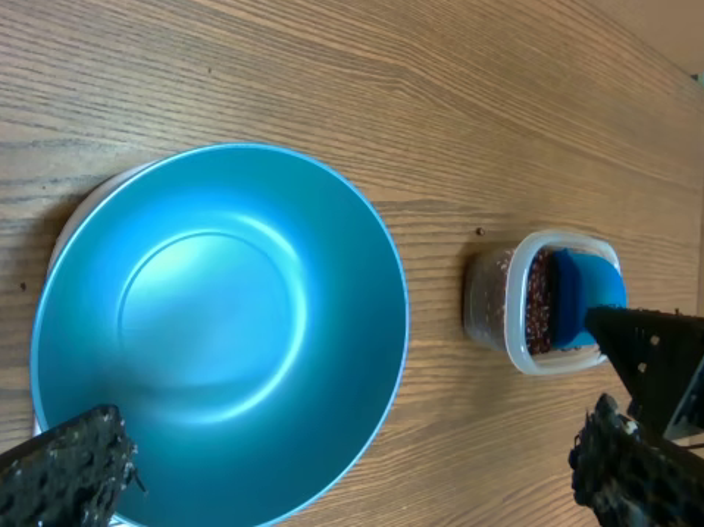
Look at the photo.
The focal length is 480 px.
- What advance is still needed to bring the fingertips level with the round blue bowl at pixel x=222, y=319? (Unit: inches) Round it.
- Estimated 6in.
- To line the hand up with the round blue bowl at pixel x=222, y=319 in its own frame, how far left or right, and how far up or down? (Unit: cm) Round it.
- Shift 8cm left and 7cm down.
